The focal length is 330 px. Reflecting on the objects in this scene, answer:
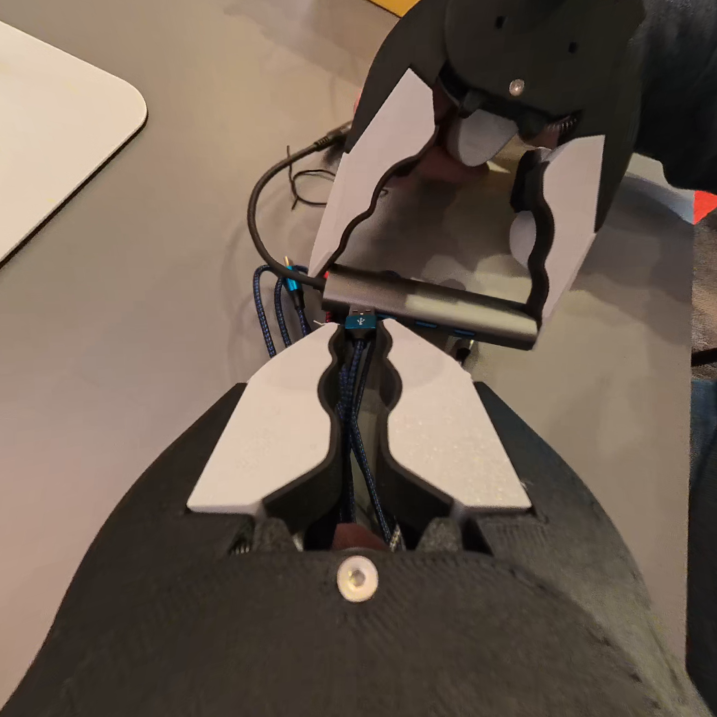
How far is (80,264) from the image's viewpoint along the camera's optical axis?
0.574ft

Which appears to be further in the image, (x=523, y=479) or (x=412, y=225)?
(x=412, y=225)

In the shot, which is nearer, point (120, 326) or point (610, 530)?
point (610, 530)

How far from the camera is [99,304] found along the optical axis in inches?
6.73

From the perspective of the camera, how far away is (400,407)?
85 mm

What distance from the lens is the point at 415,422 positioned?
0.265 feet

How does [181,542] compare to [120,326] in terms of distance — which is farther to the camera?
[120,326]

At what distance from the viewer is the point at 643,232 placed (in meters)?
0.277

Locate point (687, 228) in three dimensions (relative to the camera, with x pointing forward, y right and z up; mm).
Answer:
(290, 296, 117)

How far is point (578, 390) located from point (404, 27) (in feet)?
0.709

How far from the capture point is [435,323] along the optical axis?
16.6 centimetres

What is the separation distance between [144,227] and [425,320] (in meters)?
0.170

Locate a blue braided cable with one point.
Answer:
(356, 405)

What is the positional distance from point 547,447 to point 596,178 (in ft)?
0.456

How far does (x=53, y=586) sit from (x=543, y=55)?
288 mm

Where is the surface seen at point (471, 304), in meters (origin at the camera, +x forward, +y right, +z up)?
(0.169, 0.059, 0.028)

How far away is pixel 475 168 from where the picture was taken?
0.658ft

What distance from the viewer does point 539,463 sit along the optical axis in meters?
0.071
